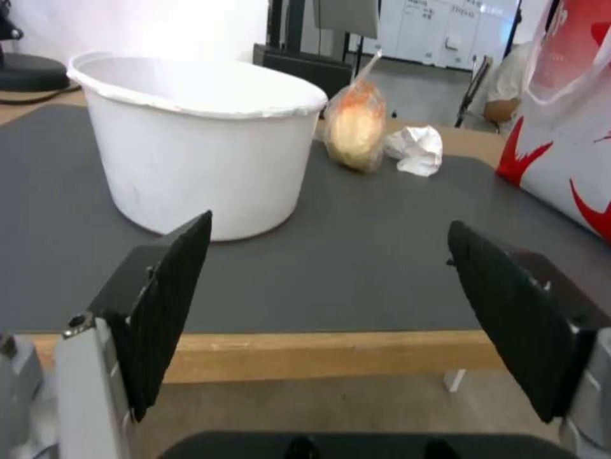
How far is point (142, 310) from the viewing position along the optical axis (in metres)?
0.078

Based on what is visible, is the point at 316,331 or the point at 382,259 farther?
the point at 382,259

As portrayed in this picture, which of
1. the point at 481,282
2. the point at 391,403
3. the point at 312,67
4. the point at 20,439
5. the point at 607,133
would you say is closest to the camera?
the point at 20,439

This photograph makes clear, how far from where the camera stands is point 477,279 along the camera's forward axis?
0.104 meters

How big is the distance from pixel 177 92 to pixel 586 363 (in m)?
0.406

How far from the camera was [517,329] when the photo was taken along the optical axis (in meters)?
0.087

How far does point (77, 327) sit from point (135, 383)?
0.017m

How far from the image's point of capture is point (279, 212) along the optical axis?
0.876ft

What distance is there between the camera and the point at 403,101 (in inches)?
116.56

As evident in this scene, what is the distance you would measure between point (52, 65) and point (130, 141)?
472 mm

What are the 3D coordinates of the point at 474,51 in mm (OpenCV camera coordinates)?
(1533, -1180, 2742)

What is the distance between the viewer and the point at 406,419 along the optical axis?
1.162 m

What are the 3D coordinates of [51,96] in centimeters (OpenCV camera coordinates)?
(-38.6, -15.0, 47.1)

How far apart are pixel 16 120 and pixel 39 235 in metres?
0.249

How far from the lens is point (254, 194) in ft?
0.774

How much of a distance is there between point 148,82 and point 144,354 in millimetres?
338

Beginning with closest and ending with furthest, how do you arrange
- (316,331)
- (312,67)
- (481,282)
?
(481,282) < (316,331) < (312,67)

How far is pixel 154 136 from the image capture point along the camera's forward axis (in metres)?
0.195

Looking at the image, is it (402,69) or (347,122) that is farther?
(402,69)

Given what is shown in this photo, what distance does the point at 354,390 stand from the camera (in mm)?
1215

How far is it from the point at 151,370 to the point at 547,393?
0.340 ft

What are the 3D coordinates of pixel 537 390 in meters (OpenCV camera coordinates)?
(0.062, 0.032, 0.080)

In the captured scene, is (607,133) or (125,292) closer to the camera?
(125,292)
